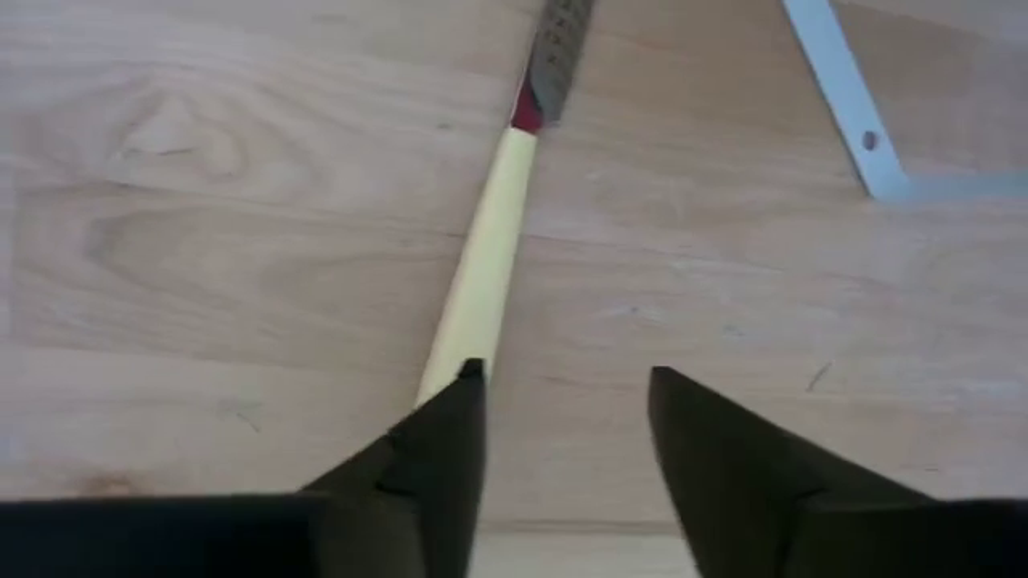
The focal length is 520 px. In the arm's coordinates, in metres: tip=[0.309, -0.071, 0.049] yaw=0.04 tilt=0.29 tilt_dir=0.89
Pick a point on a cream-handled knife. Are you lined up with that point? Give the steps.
Cream-handled knife: at (473, 312)
Going straight down, the gripper lands at: (513, 328)
Offset right in the picture ~ -0.013 m
Offset up in the picture ~ 0.006 m
Picture right, in the arm's axes = (cos(yaw), sin(yaw)) = (cos(0.04), sin(0.04)) = (0.999, 0.040)
Picture up, in the arm's axes = (-sin(yaw), cos(yaw)) = (-0.040, 0.999)
Move = offset right * picture right + offset up * picture up = -0.013 * (0.999, 0.040) + 0.006 * (-0.040, 0.999) = (-0.013, 0.005) m
Goal = tip + move = (0.309, -0.071) + (-0.013, 0.005) = (0.296, -0.066) m
Length of the move = sqrt((-0.013)**2 + 0.005**2) = 0.014 m
Lined up (within 0.02 m)? 0.014 < 0.02, so yes
